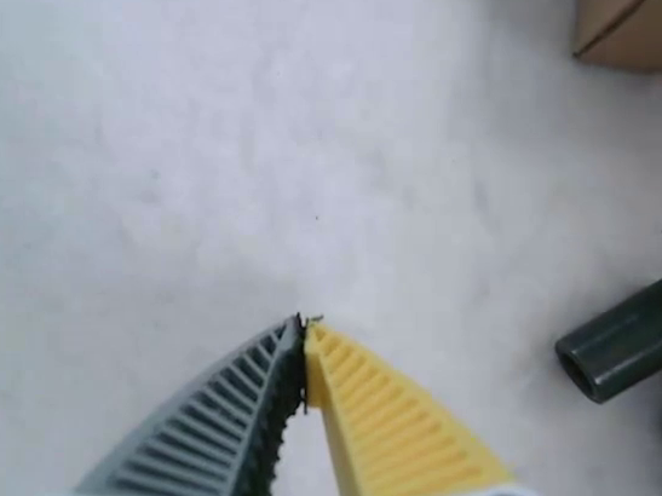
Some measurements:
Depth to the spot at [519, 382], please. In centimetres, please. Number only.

14.6

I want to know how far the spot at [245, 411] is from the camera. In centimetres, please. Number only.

9.4

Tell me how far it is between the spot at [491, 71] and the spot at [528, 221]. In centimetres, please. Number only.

4.3

